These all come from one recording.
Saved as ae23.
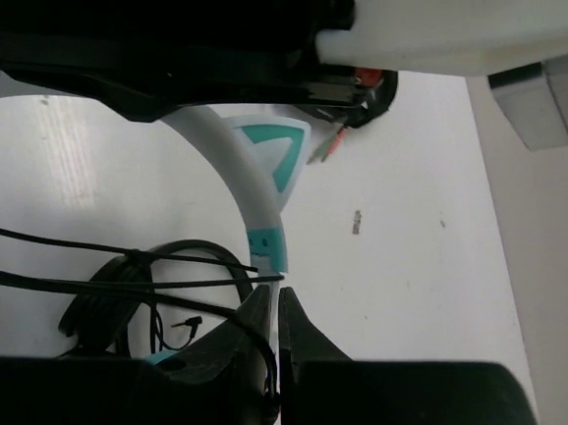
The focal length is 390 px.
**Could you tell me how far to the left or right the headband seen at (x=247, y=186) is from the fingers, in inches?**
0.6 in to the left.

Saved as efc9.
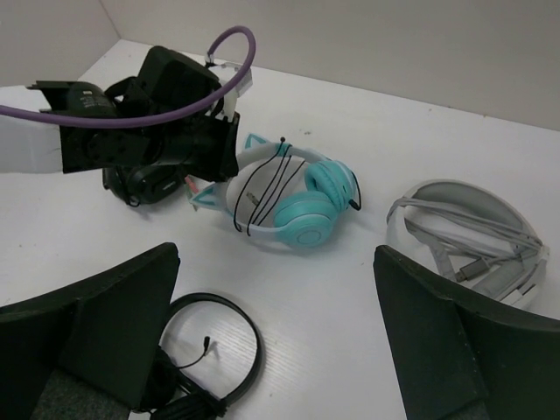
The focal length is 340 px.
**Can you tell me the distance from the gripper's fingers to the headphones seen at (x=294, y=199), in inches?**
12.6 in.

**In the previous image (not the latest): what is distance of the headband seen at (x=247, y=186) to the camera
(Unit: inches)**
7.6 in.

